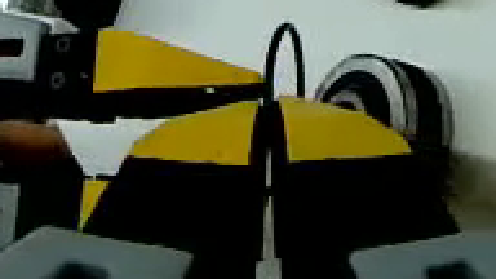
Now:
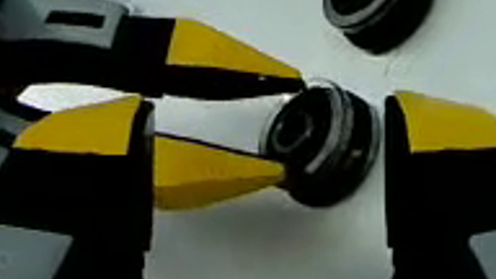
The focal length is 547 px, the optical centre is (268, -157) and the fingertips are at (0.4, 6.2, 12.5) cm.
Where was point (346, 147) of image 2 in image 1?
[415, 127]
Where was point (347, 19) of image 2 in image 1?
out of view
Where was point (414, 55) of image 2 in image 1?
[468, 6]
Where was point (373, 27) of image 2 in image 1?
out of view
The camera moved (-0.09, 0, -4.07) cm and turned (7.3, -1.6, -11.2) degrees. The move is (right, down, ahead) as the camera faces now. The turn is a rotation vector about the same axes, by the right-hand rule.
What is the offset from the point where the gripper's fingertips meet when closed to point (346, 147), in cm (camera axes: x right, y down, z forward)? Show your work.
In image 1: (415, 127)
Lens distortion: significant, but it mostly cancels in the depth
With the camera's turn undone = (415, 127) rotated by (-7.3, 1.6, 11.2) degrees = (374, 252)
Disparity in y = 252 - 147 = 105 px
Pixels from centre = 252 - (-157) = 409 px
Depth = (focal length · move down - pixels from centre · move ahead) / disparity = (547 · 0 - 409 · (-4.07)) / 105 = (0 - (-1664.63)) / 105 = 1664.63 / 105 = 15.9 cm
Right of the camera ≈ 2.5 cm
Down from the camera ≈ 10.1 cm
Offset = (right, down, depth) - fingertips = (2.5, 10.1, 15.9) - (0.4, 6.2, 12.5) = (2.1, 3.9, 3.4) cm
Between the fingers? no
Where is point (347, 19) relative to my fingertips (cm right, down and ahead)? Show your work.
In image 1: out of view, so can't triangulate
Depth by eye ≈ 18.5 cm
Right of the camera ≈ 2.8 cm
Down from the camera ≈ 6.2 cm
Offset = (right, down, depth) - fingertips = (2.8, 6.2, 18.5) - (0.4, 6.2, 12.5) = (2.4, 0.0, 6.0) cm
Between the fingers? no
